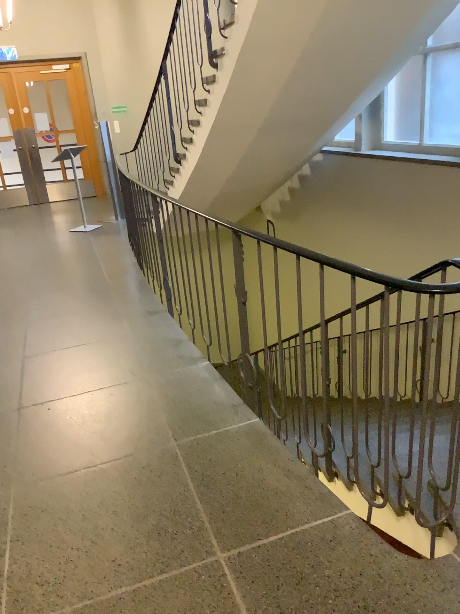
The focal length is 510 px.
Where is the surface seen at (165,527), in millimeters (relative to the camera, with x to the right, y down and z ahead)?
(-229, 817, 1829)

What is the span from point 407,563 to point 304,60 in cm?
320

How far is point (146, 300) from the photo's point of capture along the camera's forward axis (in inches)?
161

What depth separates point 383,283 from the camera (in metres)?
1.55

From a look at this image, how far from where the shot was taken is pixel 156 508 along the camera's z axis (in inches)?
75.7

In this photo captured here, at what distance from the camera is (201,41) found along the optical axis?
425 centimetres

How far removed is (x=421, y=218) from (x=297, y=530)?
360 centimetres

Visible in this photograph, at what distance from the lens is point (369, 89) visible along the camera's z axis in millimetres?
4156

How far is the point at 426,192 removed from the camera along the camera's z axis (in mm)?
4520

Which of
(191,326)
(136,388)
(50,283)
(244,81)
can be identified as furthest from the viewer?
(50,283)

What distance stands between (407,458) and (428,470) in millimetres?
263

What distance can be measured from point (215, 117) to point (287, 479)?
127 inches

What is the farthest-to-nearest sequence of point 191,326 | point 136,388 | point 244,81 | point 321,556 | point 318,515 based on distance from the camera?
point 244,81
point 191,326
point 136,388
point 318,515
point 321,556

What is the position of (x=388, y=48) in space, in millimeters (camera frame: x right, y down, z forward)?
(1143, -1809, 3652)

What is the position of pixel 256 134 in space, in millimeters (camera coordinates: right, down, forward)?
(245, -1483, 4551)

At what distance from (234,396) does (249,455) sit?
0.52 meters

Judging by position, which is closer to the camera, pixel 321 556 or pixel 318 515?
pixel 321 556

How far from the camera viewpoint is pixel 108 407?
262cm

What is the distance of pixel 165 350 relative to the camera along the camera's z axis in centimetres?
320

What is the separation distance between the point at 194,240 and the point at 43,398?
3.95 feet

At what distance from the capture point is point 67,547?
1784 mm

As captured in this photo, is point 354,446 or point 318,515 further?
point 354,446

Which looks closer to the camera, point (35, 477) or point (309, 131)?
point (35, 477)
